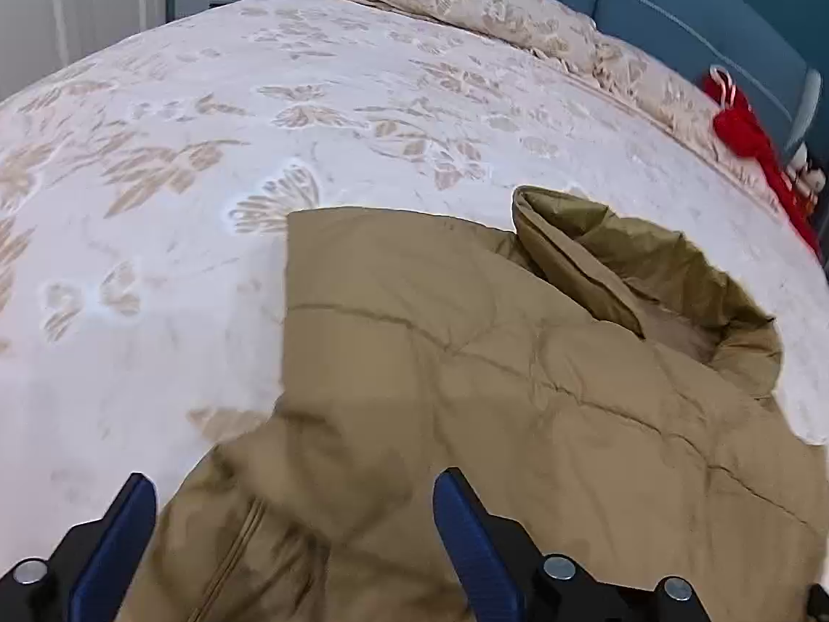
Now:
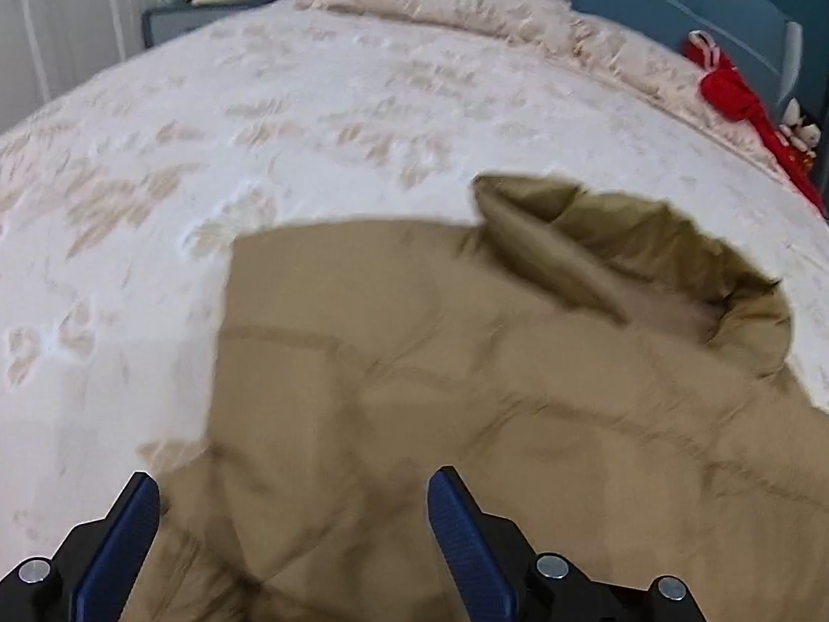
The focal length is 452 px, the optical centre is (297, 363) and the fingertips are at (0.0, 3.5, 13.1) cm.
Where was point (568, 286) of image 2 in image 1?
[595, 298]
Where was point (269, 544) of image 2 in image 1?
[347, 507]
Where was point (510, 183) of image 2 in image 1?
[545, 197]
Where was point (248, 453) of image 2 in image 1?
[334, 419]
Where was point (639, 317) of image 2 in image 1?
[652, 335]
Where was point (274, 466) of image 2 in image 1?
[358, 433]
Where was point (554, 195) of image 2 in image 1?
[585, 214]
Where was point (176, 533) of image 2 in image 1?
[243, 498]
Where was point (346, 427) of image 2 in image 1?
[426, 401]
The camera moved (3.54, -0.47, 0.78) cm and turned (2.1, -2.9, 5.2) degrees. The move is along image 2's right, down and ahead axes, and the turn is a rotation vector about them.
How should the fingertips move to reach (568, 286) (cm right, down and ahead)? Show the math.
Match in image 1: (595, 298)
Lens distortion: too large to triangulate
Estimated depth ≈ 19.6 cm
Right of the camera ≈ 13.6 cm
Down from the camera ≈ -3.9 cm
From the fingertips = (right, down, depth) − fingertips = (13.6, -3.9, 19.6) − (0.0, 3.5, 13.1) = (13.6, -7.4, 6.5) cm
Between the fingers? no
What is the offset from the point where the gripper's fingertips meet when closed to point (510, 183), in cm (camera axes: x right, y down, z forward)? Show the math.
Match in image 1: (545, 197)
Lens distortion: too large to triangulate
Estimated depth ≈ 22.8 cm
Right of the camera ≈ 12.4 cm
Down from the camera ≈ -10.5 cm
From the fingertips = (right, down, depth) − fingertips = (12.4, -10.5, 22.8) − (0.0, 3.5, 13.1) = (12.4, -14.0, 9.7) cm
Between the fingers? no
